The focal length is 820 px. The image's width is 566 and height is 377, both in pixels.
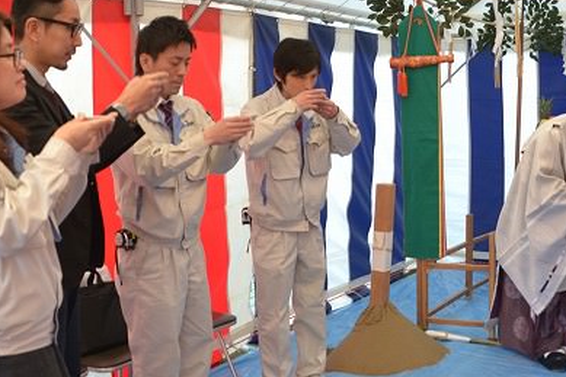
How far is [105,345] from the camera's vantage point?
3.28 m

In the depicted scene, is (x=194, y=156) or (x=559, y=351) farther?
(x=559, y=351)

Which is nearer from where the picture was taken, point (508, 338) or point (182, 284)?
point (182, 284)

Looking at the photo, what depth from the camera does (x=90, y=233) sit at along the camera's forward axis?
2576 millimetres

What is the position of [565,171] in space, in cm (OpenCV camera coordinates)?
(143, -9, 404)

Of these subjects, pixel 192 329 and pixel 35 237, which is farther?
pixel 192 329

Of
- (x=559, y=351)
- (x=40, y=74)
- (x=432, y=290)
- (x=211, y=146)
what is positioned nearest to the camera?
(x=40, y=74)

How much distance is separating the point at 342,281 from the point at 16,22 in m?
3.60

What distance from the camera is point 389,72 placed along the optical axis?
19.9ft

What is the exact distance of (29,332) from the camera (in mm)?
1750

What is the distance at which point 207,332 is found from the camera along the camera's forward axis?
10.6 ft

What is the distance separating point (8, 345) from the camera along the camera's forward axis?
1.72m

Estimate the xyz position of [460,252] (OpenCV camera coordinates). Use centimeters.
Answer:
(149, 54, 678)

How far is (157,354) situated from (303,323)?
0.93 meters

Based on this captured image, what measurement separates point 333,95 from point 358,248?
3.71 feet

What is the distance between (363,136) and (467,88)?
46.8 inches

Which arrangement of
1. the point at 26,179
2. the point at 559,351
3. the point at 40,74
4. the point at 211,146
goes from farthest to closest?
the point at 559,351 > the point at 211,146 > the point at 40,74 > the point at 26,179

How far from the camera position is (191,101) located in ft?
10.7

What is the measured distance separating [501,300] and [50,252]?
313cm

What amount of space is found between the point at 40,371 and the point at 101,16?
88.1 inches

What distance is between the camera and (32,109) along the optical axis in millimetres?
2381

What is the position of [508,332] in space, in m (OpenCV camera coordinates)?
(1.23, 0.79, 4.35)

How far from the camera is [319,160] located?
369 centimetres
